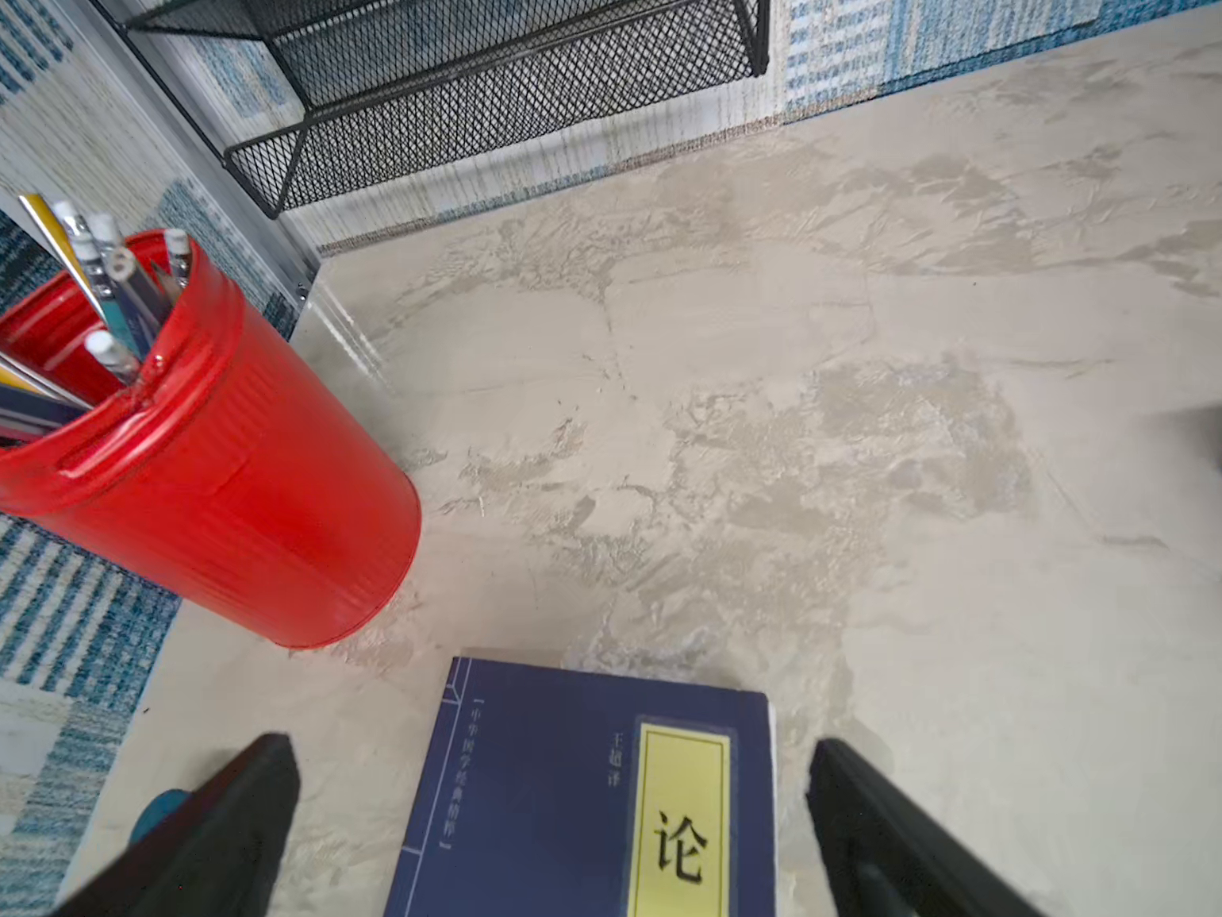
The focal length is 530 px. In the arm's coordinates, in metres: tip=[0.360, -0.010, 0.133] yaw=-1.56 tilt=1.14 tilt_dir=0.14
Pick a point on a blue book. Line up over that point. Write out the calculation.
Blue book: pixel (562, 826)
Going straight down, the gripper lands at: (643, 823)
Gap right in the picture ≈ -0.027 m
Gap up in the picture ≈ 0.000 m
Picture right, in the arm's axes = (cos(yaw), sin(yaw)) = (cos(-1.56), sin(-1.56)) = (0.011, -1.000)
Picture up, in the arm's axes = (-sin(yaw), cos(yaw)) = (1.000, 0.011)
Move = gap right × picture right + gap up × picture up = -0.027 × (0.011, -1.000) + 0.000 × (1.000, 0.011) = (0.000, 0.027) m
Target = tip + move = (0.360, -0.010) + (0.000, 0.027) = (0.360, 0.017) m
Distance to move = √(0.000² + 0.027²) = 0.027 m
Lined up before the move (within 0.02 m)? 0.027 ≥ 0.02, so no
